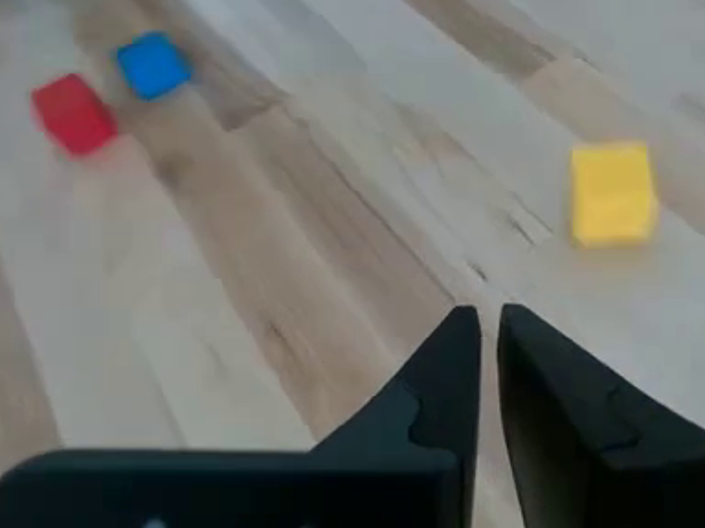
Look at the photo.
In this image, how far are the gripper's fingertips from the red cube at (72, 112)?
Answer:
30.2 centimetres.
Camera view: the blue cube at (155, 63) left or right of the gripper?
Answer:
Left.
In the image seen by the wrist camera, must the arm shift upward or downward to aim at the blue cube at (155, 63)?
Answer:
Up.
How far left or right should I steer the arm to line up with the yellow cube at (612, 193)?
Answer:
Right by 5.8 centimetres.
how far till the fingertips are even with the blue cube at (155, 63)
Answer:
25.8 centimetres.
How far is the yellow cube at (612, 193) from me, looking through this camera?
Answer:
23.0 centimetres.
